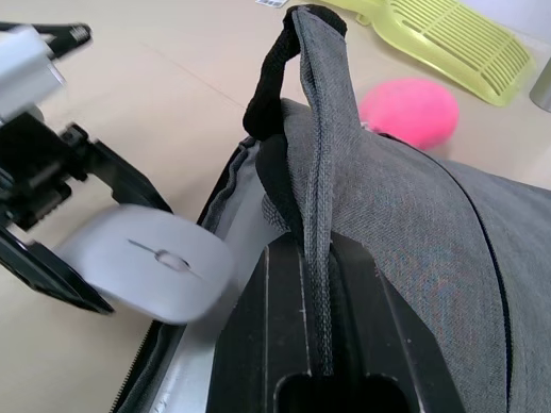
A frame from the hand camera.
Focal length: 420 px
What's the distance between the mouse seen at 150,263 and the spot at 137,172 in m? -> 0.060
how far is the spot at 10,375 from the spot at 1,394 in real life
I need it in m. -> 0.010
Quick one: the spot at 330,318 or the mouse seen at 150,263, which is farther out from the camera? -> mouse seen at 150,263
